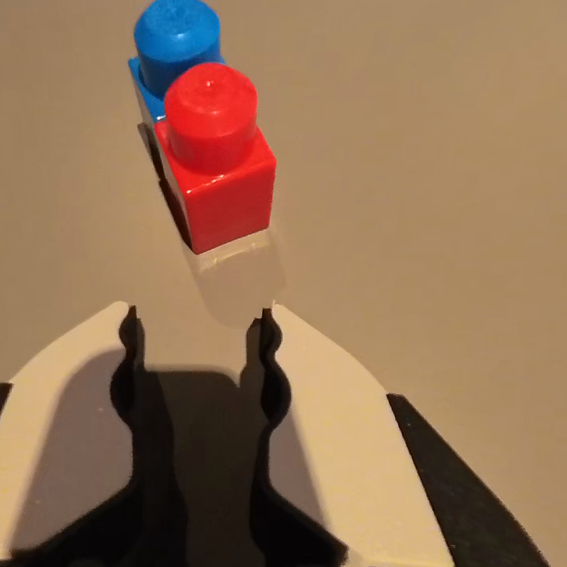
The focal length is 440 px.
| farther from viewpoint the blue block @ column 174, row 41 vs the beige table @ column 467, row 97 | the beige table |
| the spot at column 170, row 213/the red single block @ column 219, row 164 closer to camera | the red single block @ column 219, row 164 |
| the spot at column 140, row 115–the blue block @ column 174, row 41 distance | 2.7 inches |
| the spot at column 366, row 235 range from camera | 7.1 inches |
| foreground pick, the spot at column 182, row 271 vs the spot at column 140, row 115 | the spot at column 182, row 271 |
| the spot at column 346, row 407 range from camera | 3.6 inches |
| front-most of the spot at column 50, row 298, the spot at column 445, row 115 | the spot at column 50, row 298 |
